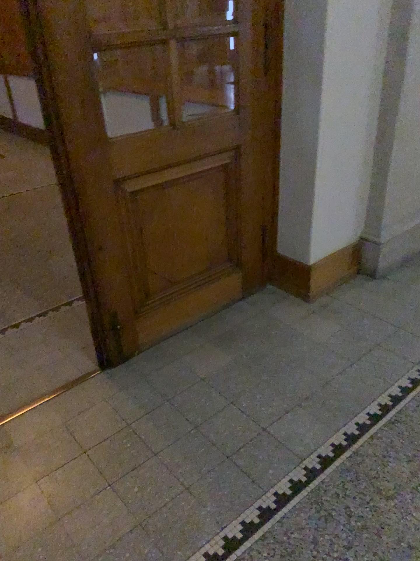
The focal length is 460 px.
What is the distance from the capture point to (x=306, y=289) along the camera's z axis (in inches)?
105

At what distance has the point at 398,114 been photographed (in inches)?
96.7

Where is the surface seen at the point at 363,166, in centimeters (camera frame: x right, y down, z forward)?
(87, -61, 261)

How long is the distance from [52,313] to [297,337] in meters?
1.42

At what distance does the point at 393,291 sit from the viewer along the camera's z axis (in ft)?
8.96

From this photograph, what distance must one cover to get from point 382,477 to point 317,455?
9.4 inches

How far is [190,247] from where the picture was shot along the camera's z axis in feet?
7.74

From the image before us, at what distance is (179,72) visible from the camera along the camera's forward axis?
11.5 feet

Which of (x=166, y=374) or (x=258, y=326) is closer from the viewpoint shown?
(x=166, y=374)

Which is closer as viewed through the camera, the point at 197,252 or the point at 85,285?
the point at 85,285

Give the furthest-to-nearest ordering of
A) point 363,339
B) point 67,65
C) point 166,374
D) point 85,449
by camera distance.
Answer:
point 363,339 > point 166,374 > point 85,449 > point 67,65

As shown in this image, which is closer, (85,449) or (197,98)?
(85,449)

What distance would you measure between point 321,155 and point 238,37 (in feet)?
2.29

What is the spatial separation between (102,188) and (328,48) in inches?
47.6

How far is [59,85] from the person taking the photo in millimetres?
1646

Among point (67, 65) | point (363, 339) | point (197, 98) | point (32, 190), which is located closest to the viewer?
point (67, 65)

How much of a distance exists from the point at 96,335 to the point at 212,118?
116 centimetres

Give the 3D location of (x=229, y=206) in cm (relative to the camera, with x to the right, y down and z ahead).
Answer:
(11, -36, 245)

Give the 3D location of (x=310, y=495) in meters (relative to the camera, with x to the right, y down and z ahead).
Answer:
(0.36, 0.78, 1.63)

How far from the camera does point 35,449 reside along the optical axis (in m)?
1.86

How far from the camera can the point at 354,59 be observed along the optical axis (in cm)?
229

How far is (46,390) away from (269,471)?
1099mm

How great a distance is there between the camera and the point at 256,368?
222 centimetres
